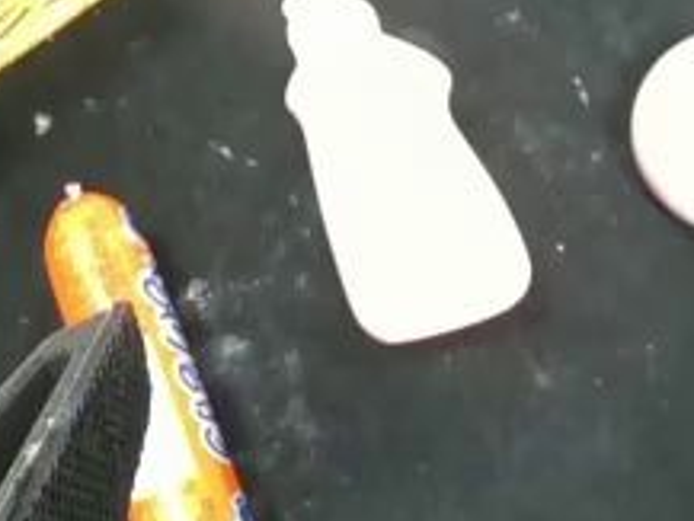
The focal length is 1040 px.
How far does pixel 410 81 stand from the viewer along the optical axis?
1.070 feet

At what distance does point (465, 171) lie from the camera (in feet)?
1.03

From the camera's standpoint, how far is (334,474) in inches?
11.53

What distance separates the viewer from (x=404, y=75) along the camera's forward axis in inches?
12.87

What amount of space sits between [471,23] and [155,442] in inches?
7.37

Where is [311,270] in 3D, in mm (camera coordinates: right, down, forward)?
(-10, 3, 321)

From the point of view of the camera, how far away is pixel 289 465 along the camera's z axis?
293mm

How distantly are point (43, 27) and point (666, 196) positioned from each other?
0.21 meters

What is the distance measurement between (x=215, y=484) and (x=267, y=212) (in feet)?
0.31

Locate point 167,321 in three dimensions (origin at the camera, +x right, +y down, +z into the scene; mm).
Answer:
(-48, 17, 286)

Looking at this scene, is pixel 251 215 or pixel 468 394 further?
pixel 251 215

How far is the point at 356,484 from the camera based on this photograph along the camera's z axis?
0.958ft

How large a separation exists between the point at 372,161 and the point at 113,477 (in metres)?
0.21

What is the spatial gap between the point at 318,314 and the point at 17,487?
227mm

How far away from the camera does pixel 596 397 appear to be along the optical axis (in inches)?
12.17

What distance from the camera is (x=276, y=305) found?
0.32m

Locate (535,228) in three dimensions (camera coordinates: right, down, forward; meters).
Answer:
(0.062, -0.010, 0.334)

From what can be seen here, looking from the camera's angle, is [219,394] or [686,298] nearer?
[219,394]

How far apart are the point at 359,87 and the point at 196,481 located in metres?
0.13

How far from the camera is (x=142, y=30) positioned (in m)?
0.35
